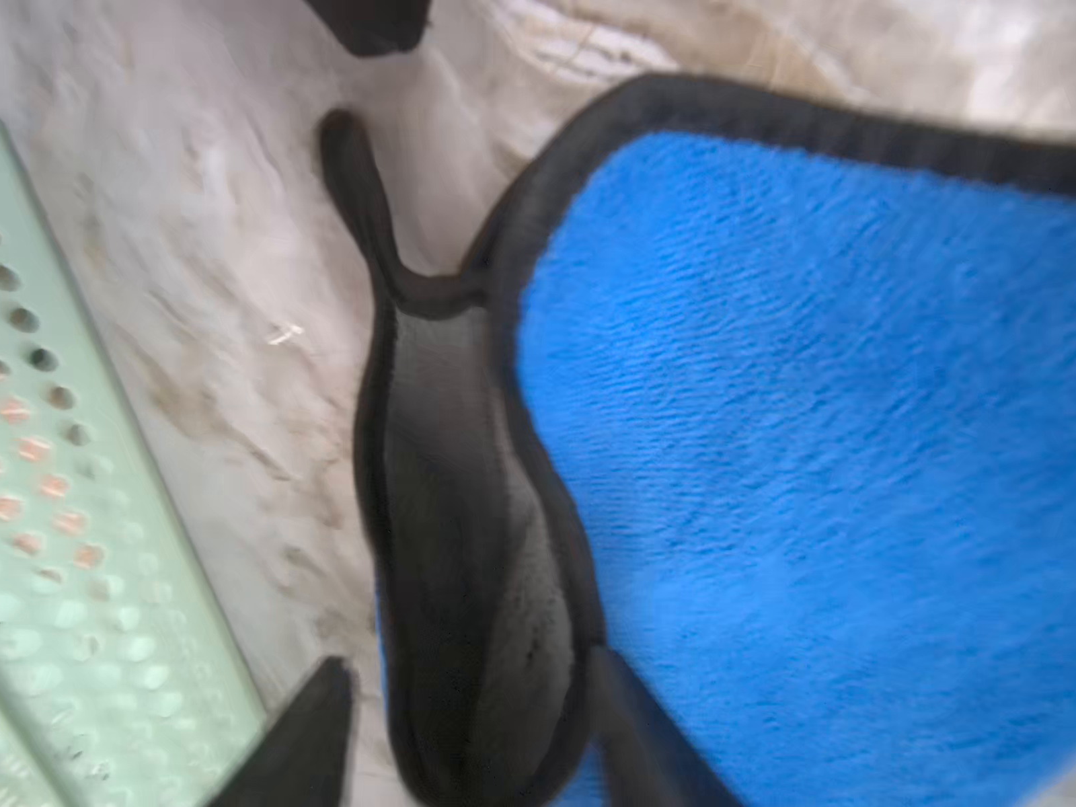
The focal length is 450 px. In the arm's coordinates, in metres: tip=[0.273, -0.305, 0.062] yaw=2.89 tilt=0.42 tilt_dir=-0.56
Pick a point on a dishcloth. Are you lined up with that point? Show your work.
Dishcloth: at (815, 418)
Going straight down, the gripper lands at: (539, 534)
Gap right in the picture ~ 0.055 m
Gap up in the picture ~ 0.050 m
Picture right, in the arm's axes = (cos(yaw), sin(yaw)) = (cos(2.89), sin(2.89)) = (-0.969, 0.249)
Picture up, in the arm's axes = (-sin(yaw), cos(yaw)) = (-0.249, -0.969)
Move = gap right * picture right + gap up * picture up = 0.055 * (-0.969, 0.249) + 0.050 * (-0.249, -0.969) = (-0.066, -0.035) m
Goal = tip + move = (0.273, -0.305) + (-0.066, -0.035) = (0.207, -0.340) m
Length of the move = sqrt((-0.066)**2 + (-0.035)**2) = 0.075 m
Lined up (within 0.02 m)? 0.075 >= 0.02, so no
